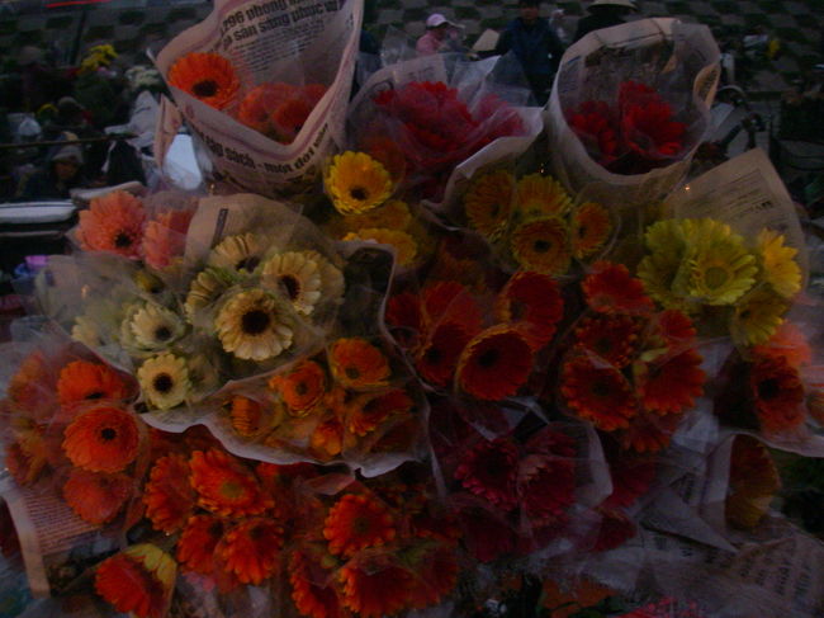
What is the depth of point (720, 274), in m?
1.040
